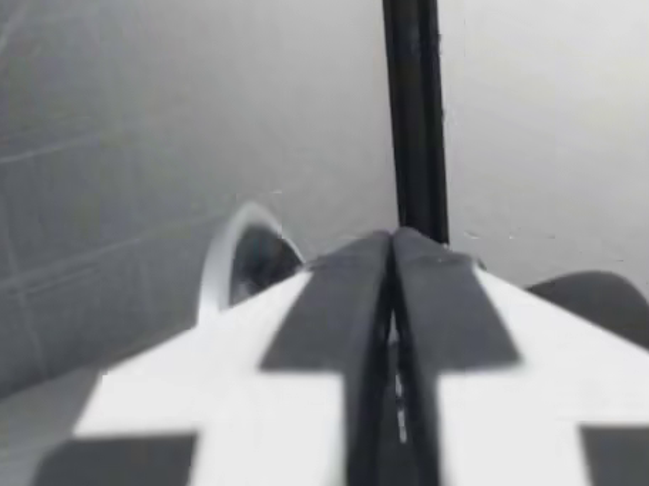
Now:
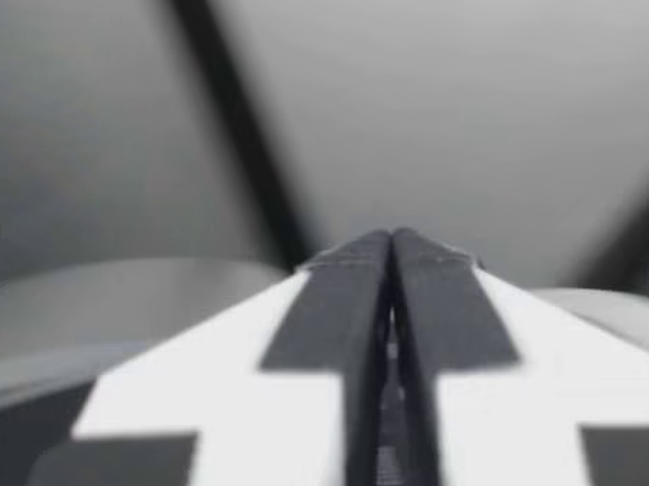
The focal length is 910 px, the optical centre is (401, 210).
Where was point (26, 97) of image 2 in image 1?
[269, 190]
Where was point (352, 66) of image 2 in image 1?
[501, 216]
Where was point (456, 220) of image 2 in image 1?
hidden
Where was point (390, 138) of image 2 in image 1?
[517, 282]
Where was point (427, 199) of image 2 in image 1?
hidden
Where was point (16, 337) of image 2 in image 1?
hidden
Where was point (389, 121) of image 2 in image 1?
[519, 267]
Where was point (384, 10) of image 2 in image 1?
[534, 177]
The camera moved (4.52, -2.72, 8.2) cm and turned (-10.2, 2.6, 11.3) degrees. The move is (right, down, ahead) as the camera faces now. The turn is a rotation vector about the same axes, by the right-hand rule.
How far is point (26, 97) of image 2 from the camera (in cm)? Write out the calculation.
In image 1: (269, 190)
Lens distortion: small
Without the rotation = (269, 190) rotated by (10.2, -2.6, -11.3) degrees = (206, 57)
Disparity in x = 206 - 26 = 180 px
Pixels from centre = 206 - 401 = -195 px
Depth = (focal length * move right - pixels from centre * move ahead) / disparity = (910 * 4.52 - (-195) * 8.2) / 180 = (4113.2 - (-1599)) / 180 = 5712.2 / 180 = 31.7 cm
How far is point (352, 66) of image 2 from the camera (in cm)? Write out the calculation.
In image 1: (501, 216)
Lens distortion: small
Without the rotation = (501, 216) rotated by (10.2, -2.6, -11.3) degrees = (444, 38)
Disparity in x = 444 - 352 = 92 px
Pixels from centre = 444 - 401 = 43 px
Depth = (focal length * move right - pixels from centre * move ahead) / disparity = (910 * 4.52 - 43 * 8.2) / 92 = (4113.2 - 352.6) / 92 = 3760.6 / 92 = 40.9 cm
